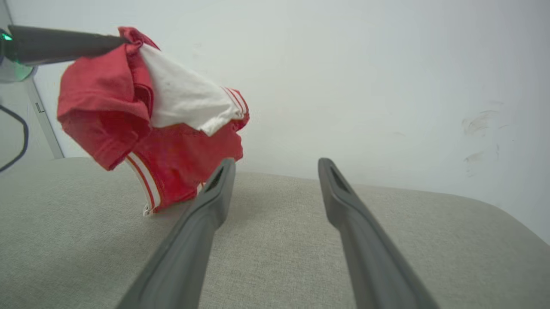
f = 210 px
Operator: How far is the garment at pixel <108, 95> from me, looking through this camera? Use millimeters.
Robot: 156 mm
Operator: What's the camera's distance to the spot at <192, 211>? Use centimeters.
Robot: 7.7 cm
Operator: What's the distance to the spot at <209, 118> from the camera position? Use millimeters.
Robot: 223 mm
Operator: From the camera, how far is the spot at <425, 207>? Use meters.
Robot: 0.367 m
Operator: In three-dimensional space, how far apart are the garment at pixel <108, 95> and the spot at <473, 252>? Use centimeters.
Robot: 45.0 cm
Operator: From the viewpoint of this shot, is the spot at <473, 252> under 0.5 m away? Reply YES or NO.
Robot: YES
